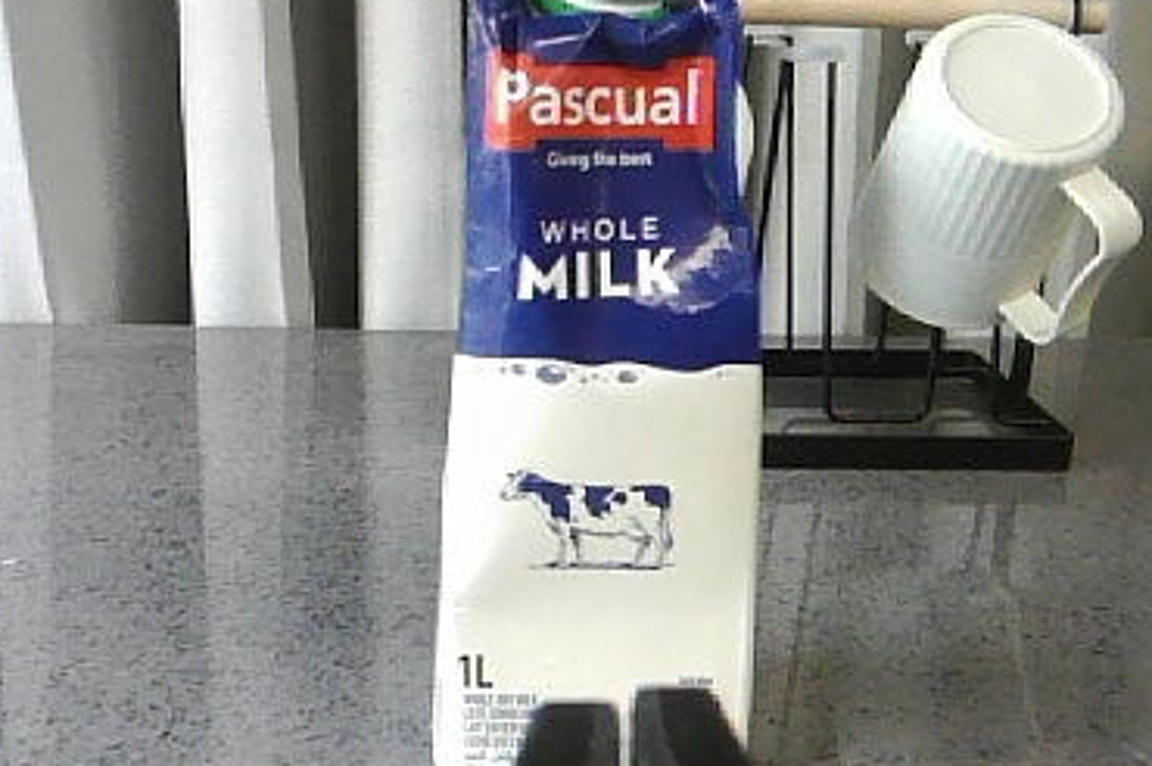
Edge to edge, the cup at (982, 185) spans 3.8 in.
